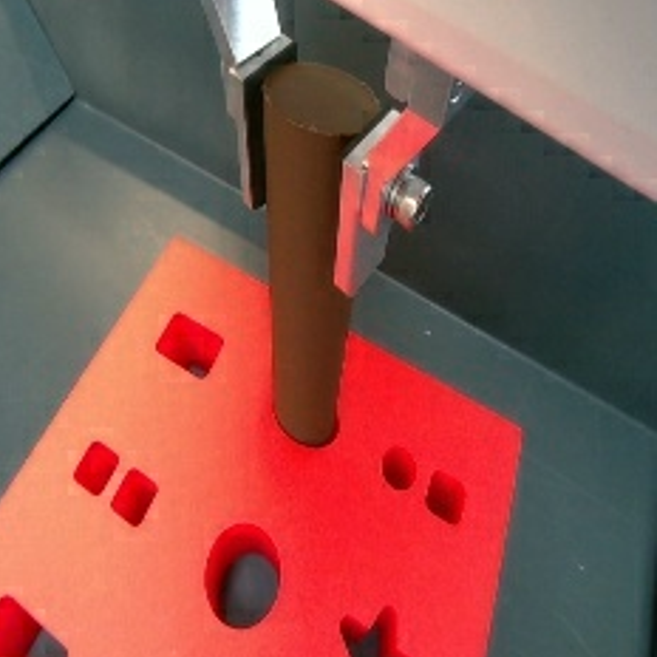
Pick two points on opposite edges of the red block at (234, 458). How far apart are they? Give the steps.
True span ≈ 25.4 cm
Edge pixels: (29, 458), (516, 458)
Apparent span = 516 - 29 = 487 px
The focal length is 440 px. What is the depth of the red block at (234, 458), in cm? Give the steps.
Depth = focal length · true span / apparent span = 440 · 25.4 / 487 = 22.9 cm
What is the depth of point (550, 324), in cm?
29.3
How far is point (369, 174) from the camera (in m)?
0.113
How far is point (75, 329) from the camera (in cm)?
32.1
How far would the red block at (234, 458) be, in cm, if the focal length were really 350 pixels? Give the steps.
Depth = focal length · true span / apparent span = 350 · 25.4 / 487 = 18.3 cm
